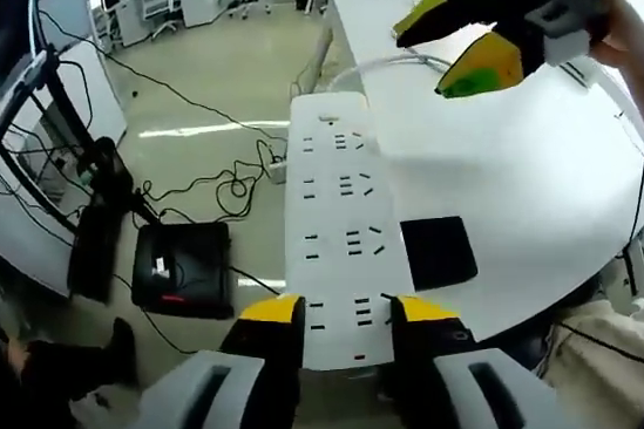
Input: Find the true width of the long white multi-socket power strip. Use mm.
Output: 70 mm
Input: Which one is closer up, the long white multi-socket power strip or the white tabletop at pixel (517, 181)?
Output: The long white multi-socket power strip
